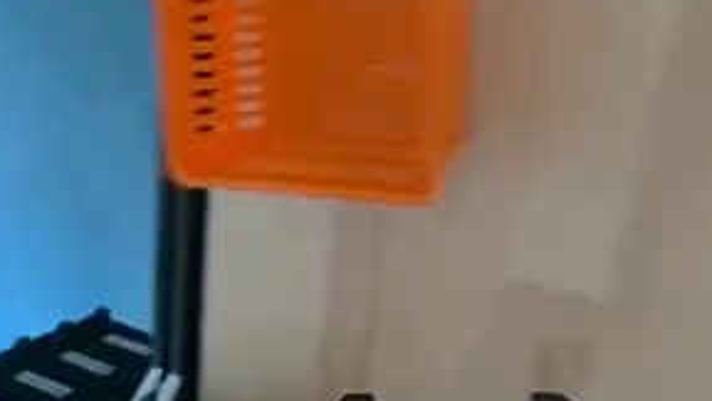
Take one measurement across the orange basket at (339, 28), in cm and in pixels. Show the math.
Real size ≈ 11.6 cm
Endpoints: (159, 28), (466, 28)
Size in pixels = 466 - 159 = 307 px
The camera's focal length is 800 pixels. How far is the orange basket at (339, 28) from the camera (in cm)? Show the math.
Distance = focal length × real size / size in pixels = 800 × 11.6 / 307 = 30.2 cm
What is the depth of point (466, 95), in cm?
30.9
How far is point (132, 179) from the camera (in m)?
1.094
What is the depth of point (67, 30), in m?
1.075
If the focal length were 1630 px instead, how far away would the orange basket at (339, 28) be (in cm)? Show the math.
Distance = focal length × real size / size in pixels = 1630 × 11.6 / 307 = 61.6 cm
